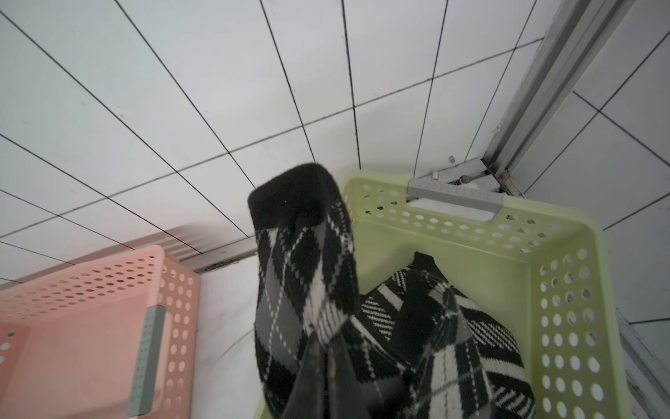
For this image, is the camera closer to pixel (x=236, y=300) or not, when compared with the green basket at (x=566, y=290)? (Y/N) N
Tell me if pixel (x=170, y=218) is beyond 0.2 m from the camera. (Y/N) Y
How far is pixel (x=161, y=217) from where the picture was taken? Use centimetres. 27.7 cm.
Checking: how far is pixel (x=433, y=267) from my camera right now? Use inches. The camera is 9.6 in from pixel (x=433, y=267).
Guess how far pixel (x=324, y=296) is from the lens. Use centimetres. About 8.8 cm.
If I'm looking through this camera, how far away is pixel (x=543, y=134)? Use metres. Looks like 0.269 m.
